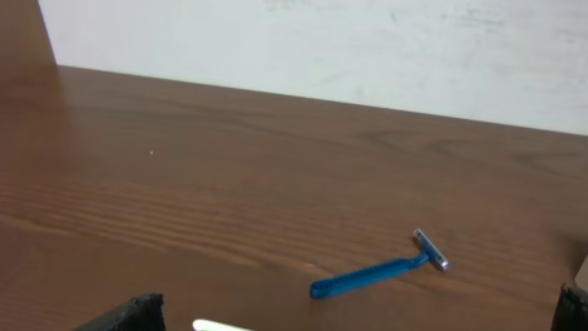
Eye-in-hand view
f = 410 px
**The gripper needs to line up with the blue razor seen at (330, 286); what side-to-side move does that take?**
14 mm left, approximately.

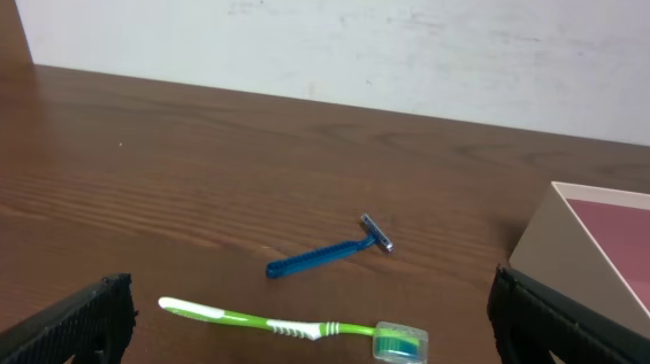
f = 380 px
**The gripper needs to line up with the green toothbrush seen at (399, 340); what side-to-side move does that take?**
67 mm right, approximately.

